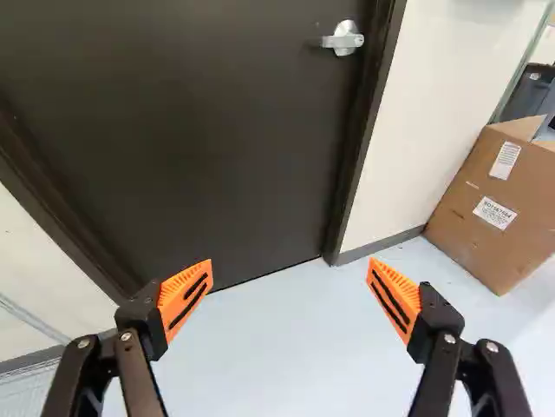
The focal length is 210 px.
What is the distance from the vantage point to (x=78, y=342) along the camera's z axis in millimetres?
100

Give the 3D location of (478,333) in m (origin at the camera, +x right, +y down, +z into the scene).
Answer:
(0.879, 0.528, 0.917)

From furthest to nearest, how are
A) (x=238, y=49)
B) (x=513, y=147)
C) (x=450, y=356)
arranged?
(x=513, y=147) > (x=238, y=49) > (x=450, y=356)

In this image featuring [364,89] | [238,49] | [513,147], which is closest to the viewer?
[238,49]

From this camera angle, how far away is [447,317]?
111 mm

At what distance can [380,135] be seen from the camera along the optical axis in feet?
2.486

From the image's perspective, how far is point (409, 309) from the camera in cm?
12.1

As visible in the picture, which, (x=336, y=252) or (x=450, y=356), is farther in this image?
(x=336, y=252)

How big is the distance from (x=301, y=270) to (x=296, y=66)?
0.909 metres

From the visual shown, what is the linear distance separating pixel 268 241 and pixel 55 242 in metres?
0.688

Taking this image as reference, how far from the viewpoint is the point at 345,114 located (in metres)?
0.726

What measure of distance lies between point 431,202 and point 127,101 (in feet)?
4.726

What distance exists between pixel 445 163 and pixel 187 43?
1164mm

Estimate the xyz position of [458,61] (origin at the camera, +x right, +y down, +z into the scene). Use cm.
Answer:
(58.9, -52.7, 68.4)

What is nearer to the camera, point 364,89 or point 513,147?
point 364,89

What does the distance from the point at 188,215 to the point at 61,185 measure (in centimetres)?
32.7

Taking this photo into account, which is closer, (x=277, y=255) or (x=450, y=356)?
(x=450, y=356)

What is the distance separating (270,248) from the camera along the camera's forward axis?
1.011 meters

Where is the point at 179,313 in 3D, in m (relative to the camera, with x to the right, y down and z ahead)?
(-0.071, 0.065, 0.140)

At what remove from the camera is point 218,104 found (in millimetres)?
564

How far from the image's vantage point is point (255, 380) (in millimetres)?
758

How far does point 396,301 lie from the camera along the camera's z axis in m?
0.135

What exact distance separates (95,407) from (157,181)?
0.652 metres
